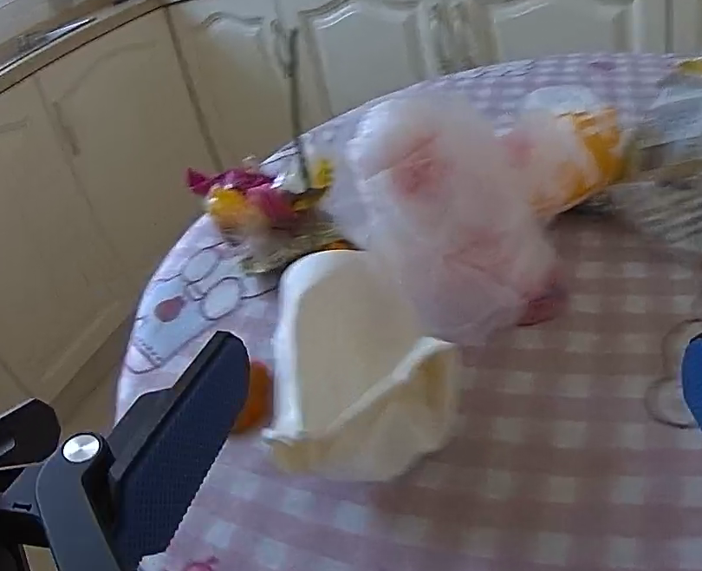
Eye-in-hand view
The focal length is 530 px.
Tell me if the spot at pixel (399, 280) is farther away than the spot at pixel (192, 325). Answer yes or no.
no
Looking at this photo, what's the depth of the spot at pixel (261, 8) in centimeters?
111.4
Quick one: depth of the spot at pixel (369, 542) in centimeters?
18.1
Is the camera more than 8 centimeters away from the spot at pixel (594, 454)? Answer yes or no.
yes
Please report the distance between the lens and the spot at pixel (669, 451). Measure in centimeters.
16.7
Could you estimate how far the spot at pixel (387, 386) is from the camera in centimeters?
18.0
